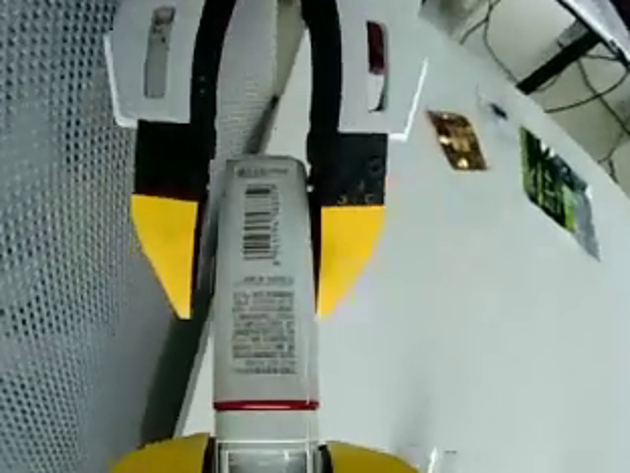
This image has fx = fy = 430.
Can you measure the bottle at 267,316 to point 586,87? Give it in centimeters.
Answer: 383.6
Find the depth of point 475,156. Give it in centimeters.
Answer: 37.9
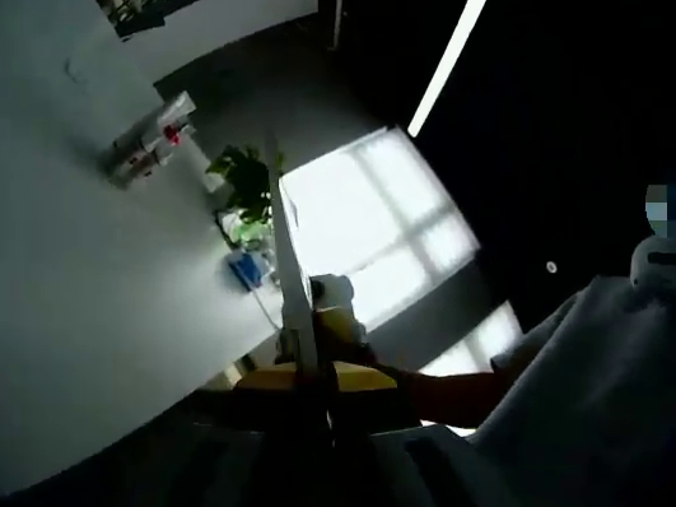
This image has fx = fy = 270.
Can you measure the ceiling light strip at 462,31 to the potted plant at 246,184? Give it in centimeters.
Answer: 166.4
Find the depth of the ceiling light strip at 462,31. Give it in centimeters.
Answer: 115.7
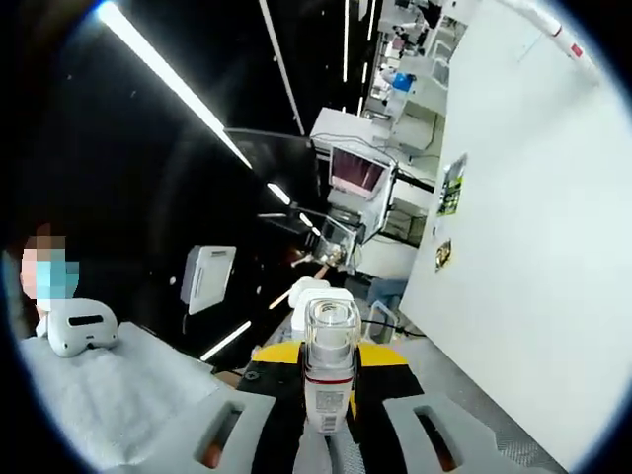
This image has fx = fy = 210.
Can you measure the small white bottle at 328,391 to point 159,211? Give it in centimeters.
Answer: 252.4
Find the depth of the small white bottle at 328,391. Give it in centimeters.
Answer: 10.1
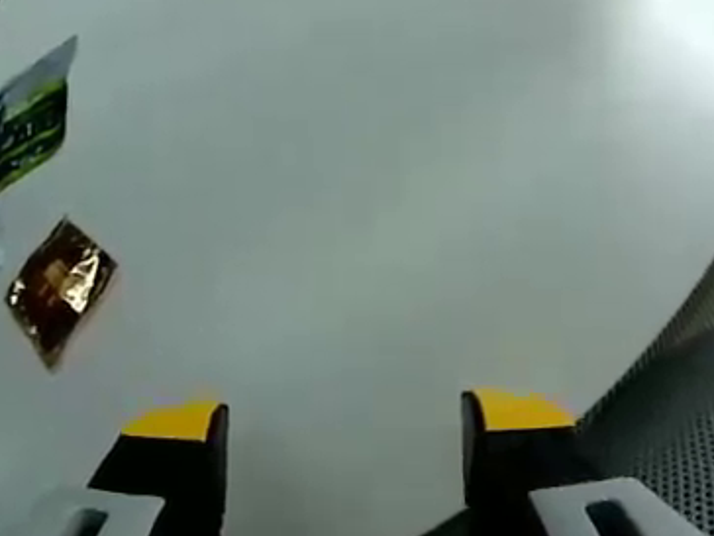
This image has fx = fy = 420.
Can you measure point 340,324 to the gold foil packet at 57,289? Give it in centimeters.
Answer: 14.1
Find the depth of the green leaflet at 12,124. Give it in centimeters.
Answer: 22.7
